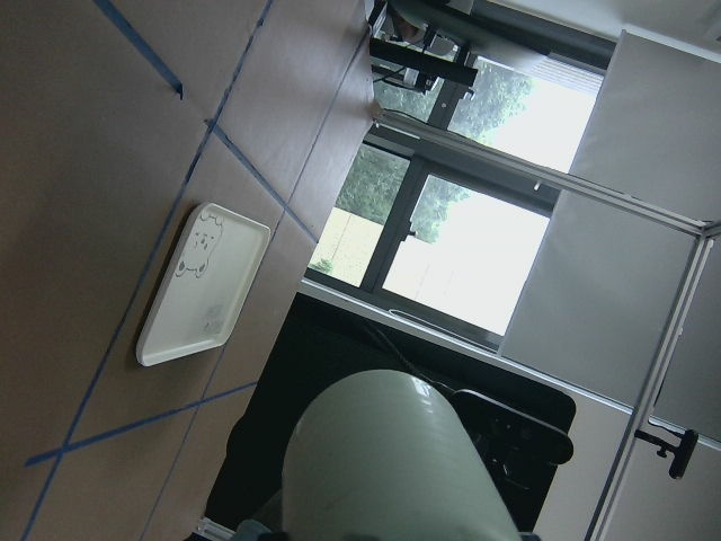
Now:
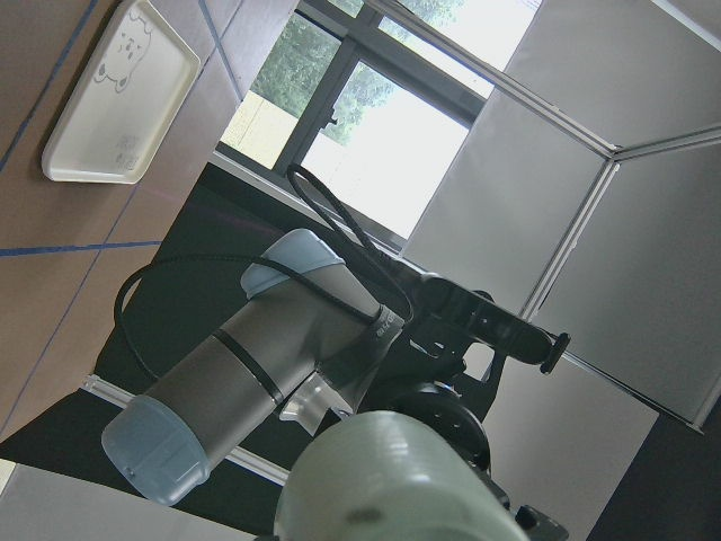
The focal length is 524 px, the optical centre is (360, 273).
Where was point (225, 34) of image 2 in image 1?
[292, 198]
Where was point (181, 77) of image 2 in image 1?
[255, 245]
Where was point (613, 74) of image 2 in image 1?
[693, 141]
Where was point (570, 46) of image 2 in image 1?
[640, 122]
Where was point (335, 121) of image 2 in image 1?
[413, 232]
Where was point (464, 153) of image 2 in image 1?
[548, 243]
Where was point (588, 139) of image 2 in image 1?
[670, 222]
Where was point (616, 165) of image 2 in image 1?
[710, 240]
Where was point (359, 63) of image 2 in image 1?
[430, 177]
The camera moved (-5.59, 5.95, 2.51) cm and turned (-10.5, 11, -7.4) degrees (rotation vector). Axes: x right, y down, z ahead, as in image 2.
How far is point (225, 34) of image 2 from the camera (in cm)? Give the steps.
Same point in image 1: (292, 198)
Lens distortion: small
With the camera's turn undone = (292, 198) rotated by (10.5, -11, 7.4) degrees = (198, 74)
Shift in y = 74 - 34 = 40 px
Pixels from centre = 74 - 273 = -199 px
Depth = (focal length × move down - pixels from centre × move ahead) / shift = (524 × 5.95 - (-199) × 2.51) / 40 = (3117.8 - (-499.49)) / 40 = 3617.29 / 40 = 90.4 cm
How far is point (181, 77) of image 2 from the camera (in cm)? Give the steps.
Same point in image 1: (255, 245)
Lens distortion: small
With the camera's turn undone = (255, 245) rotated by (10.5, -11, 7.4) degrees = (151, 120)
Shift in y = 120 - 77 = 43 px
Pixels from centre = 120 - 273 = -153 px
Depth = (focal length × move down - pixels from centre × move ahead) / shift = (524 × 5.95 - (-153) × 2.51) / 43 = (3117.8 - (-384.03)) / 43 = 3501.83 / 43 = 81.4 cm
